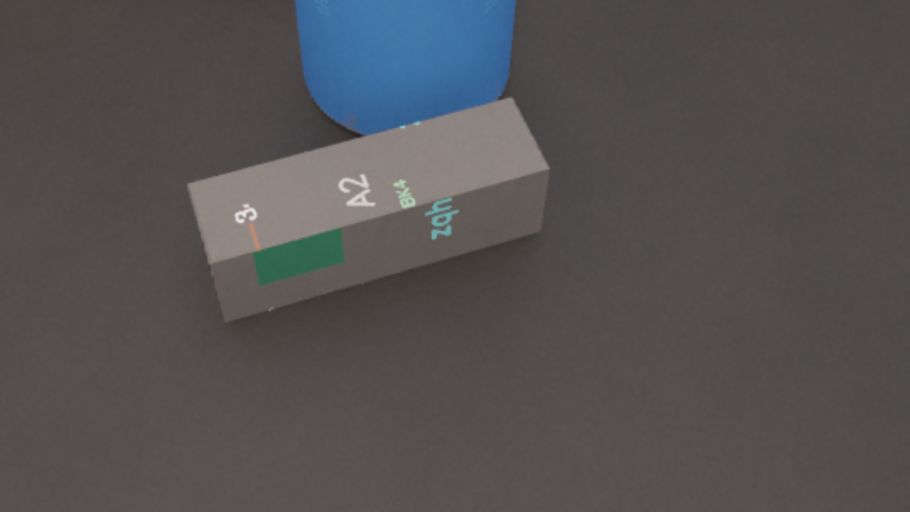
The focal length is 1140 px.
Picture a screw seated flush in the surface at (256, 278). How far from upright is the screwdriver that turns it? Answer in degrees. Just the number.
90

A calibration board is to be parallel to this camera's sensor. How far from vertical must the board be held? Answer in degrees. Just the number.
56

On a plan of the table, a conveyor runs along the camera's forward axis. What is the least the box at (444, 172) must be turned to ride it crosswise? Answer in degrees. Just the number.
20

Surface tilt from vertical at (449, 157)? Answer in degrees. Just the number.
90

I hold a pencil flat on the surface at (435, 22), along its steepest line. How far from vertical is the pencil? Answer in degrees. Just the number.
0

